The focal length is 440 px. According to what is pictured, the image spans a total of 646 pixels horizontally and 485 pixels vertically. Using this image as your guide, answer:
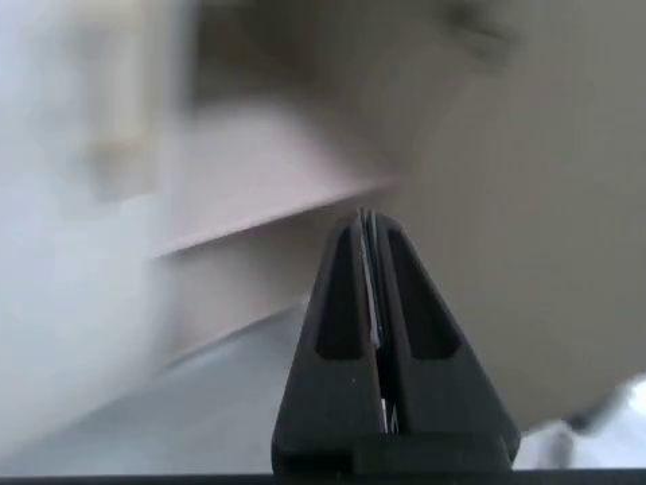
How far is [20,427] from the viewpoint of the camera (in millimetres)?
519

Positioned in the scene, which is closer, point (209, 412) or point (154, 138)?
point (154, 138)

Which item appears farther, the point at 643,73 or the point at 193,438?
the point at 193,438

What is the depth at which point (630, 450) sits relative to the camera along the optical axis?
95.1 centimetres

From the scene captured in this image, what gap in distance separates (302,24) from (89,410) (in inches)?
26.06

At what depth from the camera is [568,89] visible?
452 millimetres

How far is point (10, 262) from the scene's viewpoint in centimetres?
31.7

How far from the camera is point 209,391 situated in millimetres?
761

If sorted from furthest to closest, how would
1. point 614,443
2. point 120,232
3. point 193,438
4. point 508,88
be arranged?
point 614,443 > point 193,438 > point 508,88 > point 120,232

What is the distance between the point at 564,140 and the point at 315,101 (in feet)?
1.27

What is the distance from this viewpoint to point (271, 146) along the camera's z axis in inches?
24.06

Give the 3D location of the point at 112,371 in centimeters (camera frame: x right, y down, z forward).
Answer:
(-26.2, 16.0, 55.1)

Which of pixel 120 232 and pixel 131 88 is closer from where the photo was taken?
pixel 131 88

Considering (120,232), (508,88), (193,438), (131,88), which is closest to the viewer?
(131,88)

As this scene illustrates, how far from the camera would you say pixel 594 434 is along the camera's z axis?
3.089 ft

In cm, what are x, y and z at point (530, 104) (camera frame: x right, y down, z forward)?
(23.2, -15.4, 48.3)

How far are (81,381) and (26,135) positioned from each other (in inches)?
14.69

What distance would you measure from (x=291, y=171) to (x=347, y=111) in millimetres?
179

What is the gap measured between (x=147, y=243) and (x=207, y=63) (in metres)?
0.41

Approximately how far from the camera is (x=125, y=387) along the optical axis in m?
0.61

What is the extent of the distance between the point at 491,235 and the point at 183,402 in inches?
22.01

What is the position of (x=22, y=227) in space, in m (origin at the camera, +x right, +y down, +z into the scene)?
(-0.203, -0.011, 0.300)

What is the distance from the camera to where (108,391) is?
59.0cm
